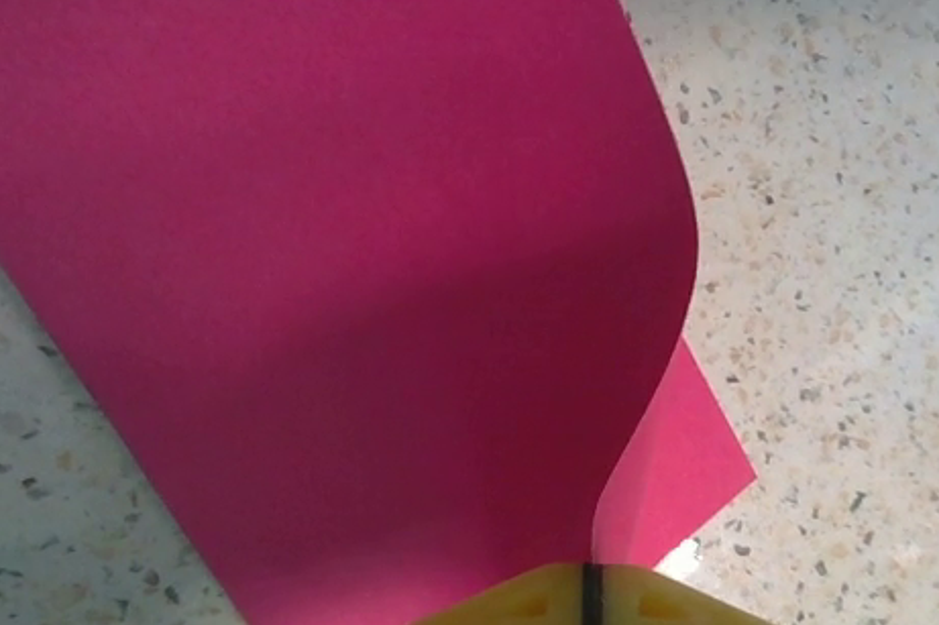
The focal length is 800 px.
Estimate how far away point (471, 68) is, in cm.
14.6
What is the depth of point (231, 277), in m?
0.126
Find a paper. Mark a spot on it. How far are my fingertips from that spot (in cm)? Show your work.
Where the fingertips would meet: at (593, 609), depth ≈ 9.3 cm
Paper: at (300, 127), depth ≈ 13.2 cm
Forward = object depth − fingertip depth = 13.2 − 9.3 = 3.9 cm
Right of the fingertips ≈ -4.8 cm
Down from the fingertips ≈ -6.6 cm
Total distance = √(forward² + right² + down²) = √(3.9² + (-4.8)² + (-6.6)²) = 9.0 cm
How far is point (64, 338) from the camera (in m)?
0.116
